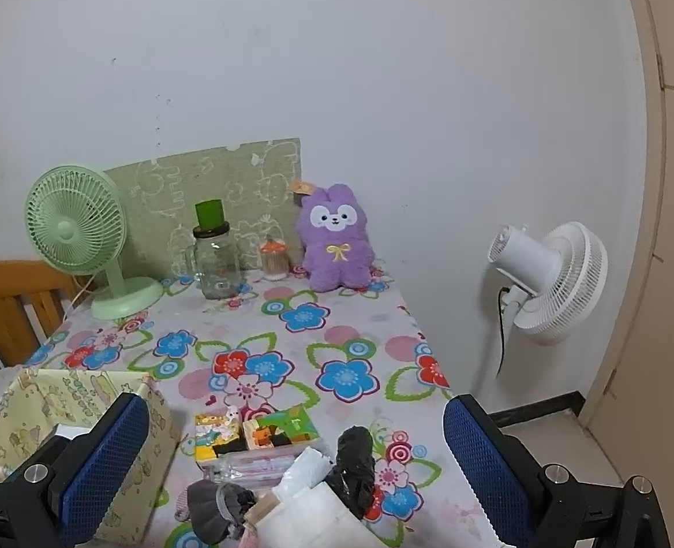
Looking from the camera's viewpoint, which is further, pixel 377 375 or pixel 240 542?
pixel 377 375

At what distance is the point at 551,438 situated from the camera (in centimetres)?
109.5

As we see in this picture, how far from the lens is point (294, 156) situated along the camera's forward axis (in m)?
0.726

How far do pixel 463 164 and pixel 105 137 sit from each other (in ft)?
2.695

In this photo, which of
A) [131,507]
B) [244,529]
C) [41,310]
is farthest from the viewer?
[41,310]

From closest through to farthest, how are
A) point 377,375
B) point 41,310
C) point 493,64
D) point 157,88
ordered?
point 377,375 → point 157,88 → point 493,64 → point 41,310

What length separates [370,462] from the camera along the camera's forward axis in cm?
29.7

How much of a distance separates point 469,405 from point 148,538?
12.53 inches

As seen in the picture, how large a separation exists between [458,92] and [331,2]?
0.340m

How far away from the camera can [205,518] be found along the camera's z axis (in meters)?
0.233

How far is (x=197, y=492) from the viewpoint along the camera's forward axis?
0.249 metres

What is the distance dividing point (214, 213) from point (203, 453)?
0.445 m

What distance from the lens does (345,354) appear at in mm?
497

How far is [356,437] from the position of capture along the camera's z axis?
31.3cm

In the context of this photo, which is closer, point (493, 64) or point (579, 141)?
point (493, 64)

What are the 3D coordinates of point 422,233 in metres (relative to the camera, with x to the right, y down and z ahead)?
(0.202, -0.096, 0.824)

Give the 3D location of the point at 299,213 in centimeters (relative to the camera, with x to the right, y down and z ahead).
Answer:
(-8.2, -13.3, 77.5)

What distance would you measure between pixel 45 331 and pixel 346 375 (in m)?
0.911

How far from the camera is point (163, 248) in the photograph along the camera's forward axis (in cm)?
76.4

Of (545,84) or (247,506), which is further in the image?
(545,84)

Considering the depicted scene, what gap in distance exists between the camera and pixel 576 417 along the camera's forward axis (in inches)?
45.38

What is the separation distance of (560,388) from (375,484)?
1.205 metres

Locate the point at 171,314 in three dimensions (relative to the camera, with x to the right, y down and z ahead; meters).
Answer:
(-0.313, 0.075, 0.623)
